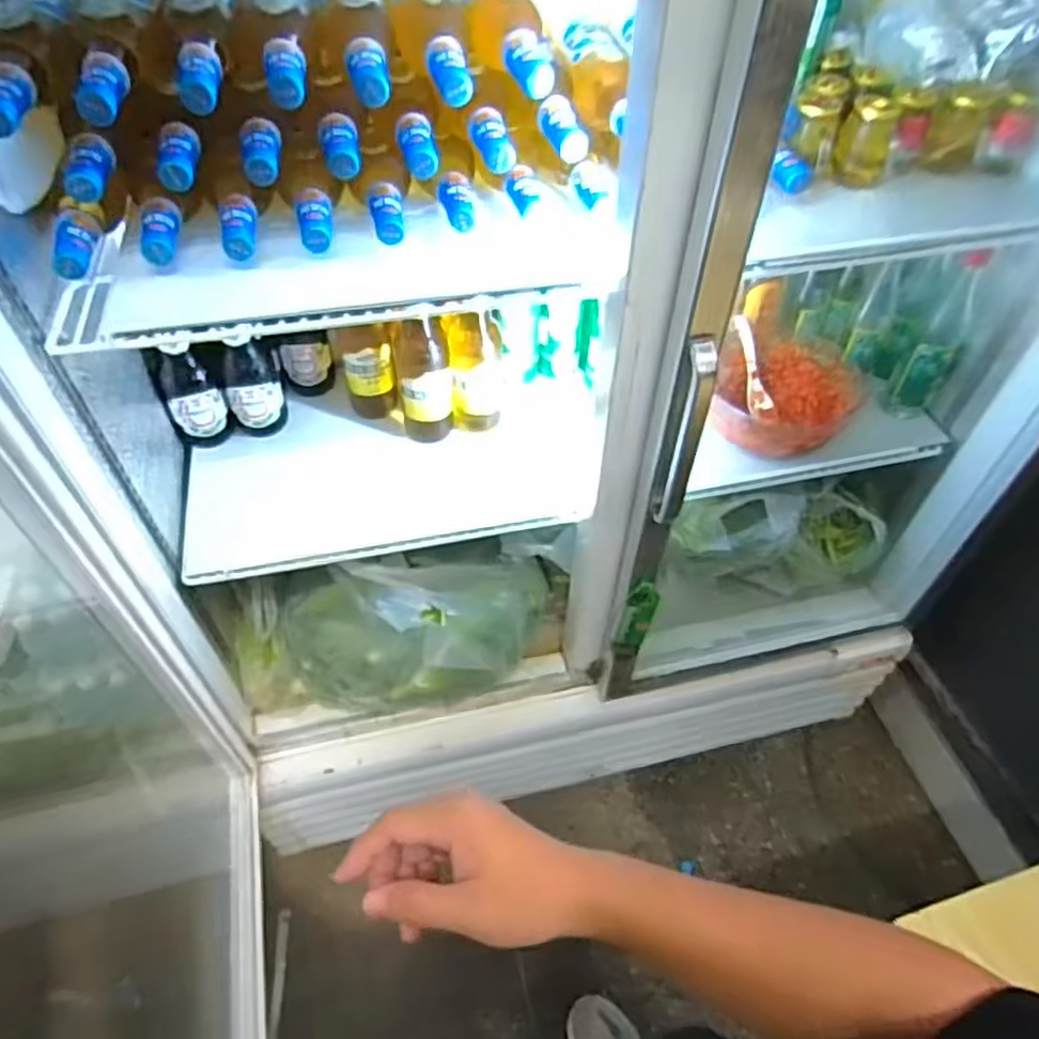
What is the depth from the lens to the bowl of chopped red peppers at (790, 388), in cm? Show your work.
Edge pixels: (713, 399), (860, 399)
Actual size parallel to the image plane ≈ 20.8 cm
Size in the image = 860 − 713 = 147 px
Focal length ≈ 720 px
Distance = focal length × actual size / size in the image = 720 × 20.8 / 147 = 101.9 cm
